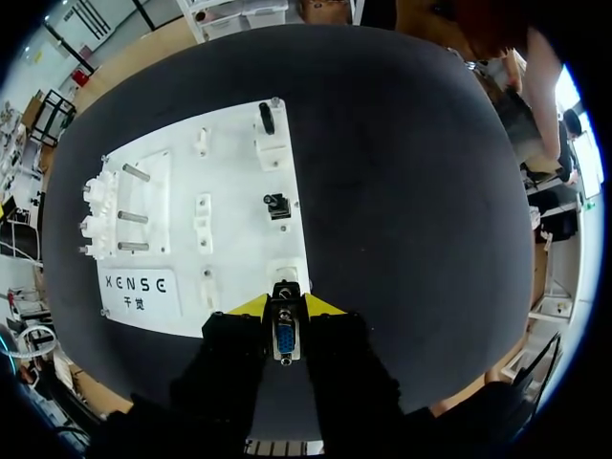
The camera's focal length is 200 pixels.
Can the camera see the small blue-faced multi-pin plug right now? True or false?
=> True.
